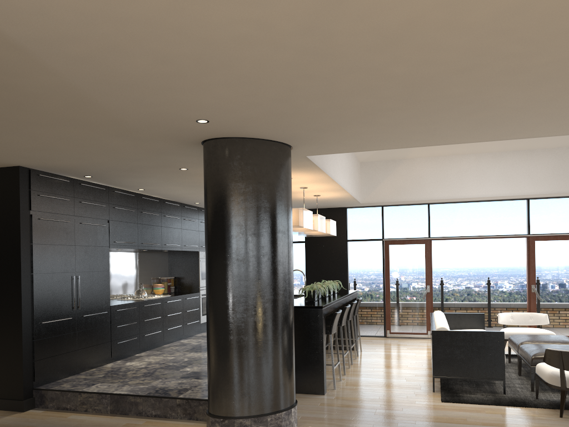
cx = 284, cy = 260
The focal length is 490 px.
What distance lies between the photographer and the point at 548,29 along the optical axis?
2430 mm

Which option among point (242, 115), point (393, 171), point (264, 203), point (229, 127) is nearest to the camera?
point (242, 115)

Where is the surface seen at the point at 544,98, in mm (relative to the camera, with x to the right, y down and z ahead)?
(1849, -1153, 3484)

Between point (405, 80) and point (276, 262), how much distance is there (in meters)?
2.05

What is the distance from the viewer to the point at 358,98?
342cm

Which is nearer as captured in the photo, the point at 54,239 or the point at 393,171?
the point at 54,239

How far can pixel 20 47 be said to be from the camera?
2.52m

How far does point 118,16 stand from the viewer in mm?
2224

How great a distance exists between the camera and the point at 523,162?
29.3ft

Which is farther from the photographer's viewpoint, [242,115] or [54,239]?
[54,239]

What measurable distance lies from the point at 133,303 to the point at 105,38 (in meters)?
5.54

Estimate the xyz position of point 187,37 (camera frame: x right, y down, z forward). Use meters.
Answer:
(-0.48, -1.11, 2.45)

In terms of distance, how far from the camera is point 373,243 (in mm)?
10278

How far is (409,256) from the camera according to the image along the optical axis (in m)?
10.0

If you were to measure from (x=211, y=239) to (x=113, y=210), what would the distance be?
320 centimetres

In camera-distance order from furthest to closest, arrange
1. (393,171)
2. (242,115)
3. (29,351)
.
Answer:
(393,171), (29,351), (242,115)

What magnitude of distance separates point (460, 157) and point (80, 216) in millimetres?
6749

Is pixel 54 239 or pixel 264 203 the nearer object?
pixel 264 203

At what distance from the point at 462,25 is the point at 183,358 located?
5.94 m

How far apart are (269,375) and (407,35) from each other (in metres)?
3.07

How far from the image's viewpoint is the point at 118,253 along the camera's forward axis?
8293 millimetres

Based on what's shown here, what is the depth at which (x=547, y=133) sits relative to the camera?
4473 mm

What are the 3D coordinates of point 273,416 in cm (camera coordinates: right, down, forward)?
(-10, 144, 451)
